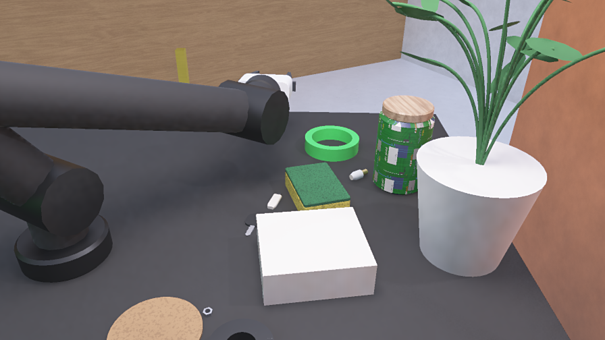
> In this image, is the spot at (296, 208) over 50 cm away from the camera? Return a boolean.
True
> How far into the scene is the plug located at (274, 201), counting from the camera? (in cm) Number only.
70.6
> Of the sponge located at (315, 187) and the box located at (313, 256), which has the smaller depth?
box
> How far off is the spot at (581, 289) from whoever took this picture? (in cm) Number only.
78.7
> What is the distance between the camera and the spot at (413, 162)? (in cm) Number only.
70.3
